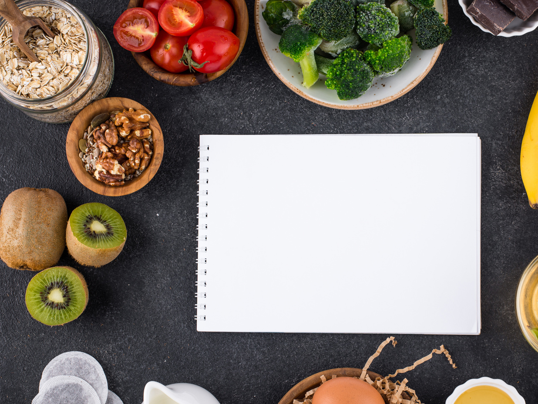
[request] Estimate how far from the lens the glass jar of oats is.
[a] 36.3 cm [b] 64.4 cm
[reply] [a]
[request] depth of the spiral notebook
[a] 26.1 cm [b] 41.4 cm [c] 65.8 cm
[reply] [b]
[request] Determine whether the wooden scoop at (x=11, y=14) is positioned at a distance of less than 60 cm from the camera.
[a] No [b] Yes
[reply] [b]
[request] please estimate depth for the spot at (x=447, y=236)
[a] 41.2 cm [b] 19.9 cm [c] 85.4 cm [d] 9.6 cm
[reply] [a]
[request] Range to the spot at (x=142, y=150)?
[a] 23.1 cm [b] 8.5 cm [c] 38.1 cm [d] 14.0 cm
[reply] [c]
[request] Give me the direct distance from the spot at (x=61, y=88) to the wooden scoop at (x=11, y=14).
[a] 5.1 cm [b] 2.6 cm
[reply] [a]
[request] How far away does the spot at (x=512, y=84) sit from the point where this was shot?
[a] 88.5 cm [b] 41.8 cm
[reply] [b]
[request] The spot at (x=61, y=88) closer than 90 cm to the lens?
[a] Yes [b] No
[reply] [a]
